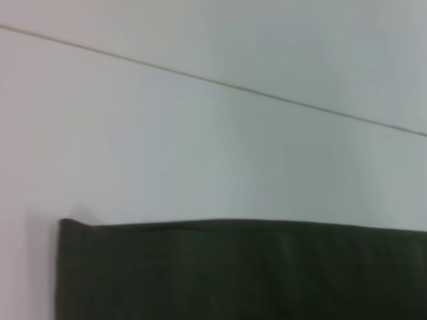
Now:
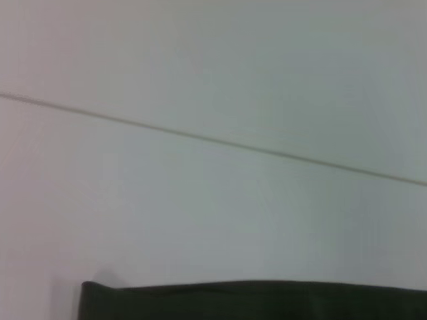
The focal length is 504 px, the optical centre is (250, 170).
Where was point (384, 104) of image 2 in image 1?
[347, 45]
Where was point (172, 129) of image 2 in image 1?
[139, 59]
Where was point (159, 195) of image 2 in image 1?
[127, 124]
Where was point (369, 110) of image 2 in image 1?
[332, 50]
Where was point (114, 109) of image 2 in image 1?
[79, 35]
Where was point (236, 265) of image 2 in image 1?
[204, 194]
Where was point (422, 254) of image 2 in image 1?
[376, 189]
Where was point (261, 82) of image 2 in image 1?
[228, 16]
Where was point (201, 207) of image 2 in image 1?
[169, 138]
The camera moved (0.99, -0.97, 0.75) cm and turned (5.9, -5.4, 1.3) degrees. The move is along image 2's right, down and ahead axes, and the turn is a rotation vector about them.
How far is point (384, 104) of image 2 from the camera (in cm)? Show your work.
Match in image 1: (347, 45)
Lens distortion: small
Corrected for the turn = (347, 45) rotated by (-5.9, 5.4, -1.3) degrees = (393, 94)
Disparity in y = 94 - 104 = -10 px
Pixels from centre = 94 - 170 = -76 px
Depth = (focal length · move down - pixels from centre · move ahead) / disparity = (504 · (-0.97) - (-76) · 0.75) / (-10) = (-488.88 - (-57)) / (-10) = -431.88 / (-10) = 43.2 cm
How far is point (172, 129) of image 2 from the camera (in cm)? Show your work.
Match in image 1: (139, 59)
Lens distortion: small
Corrected for the turn = (139, 59) rotated by (-5.9, 5.4, -1.3) degrees = (188, 116)
Disparity in x = 188 - 172 = 16 px
Pixels from centre = 188 - 250 = -62 px
Depth = (focal length · move right - pixels from centre · move ahead) / disparity = (504 · 0.99 - (-62) · 0.75) / 16 = (498.96 - (-46.5)) / 16 = 545.46 / 16 = 34.1 cm
